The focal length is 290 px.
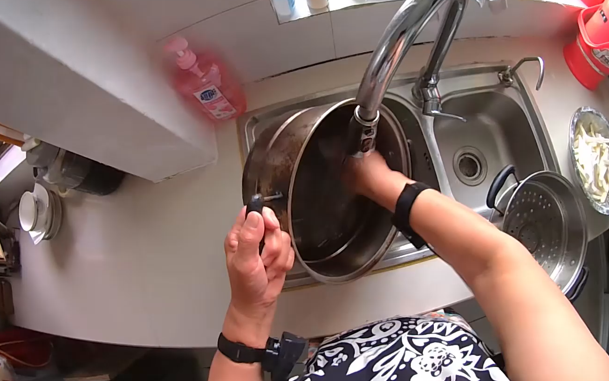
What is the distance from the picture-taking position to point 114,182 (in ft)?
1.954

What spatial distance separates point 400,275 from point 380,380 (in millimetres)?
317

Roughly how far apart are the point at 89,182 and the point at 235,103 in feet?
1.309

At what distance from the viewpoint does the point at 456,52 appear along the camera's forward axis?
23.79 inches

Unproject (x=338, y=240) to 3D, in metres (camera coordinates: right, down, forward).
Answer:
(0.064, 0.092, 0.528)

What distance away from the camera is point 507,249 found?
242 mm

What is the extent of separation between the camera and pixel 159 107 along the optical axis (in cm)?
43.0

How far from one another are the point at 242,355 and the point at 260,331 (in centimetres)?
3.9

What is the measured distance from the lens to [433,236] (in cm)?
32.2

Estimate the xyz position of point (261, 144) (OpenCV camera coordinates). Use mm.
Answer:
(-61, -66, 403)

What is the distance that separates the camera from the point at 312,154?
513 millimetres

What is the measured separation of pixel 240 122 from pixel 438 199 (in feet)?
1.594

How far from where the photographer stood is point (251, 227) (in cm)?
27.9

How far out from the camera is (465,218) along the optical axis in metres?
0.295

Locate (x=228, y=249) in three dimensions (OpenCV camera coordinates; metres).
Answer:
(-0.085, 0.066, 0.310)

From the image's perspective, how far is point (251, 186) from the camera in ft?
1.268

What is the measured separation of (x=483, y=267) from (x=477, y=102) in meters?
0.601
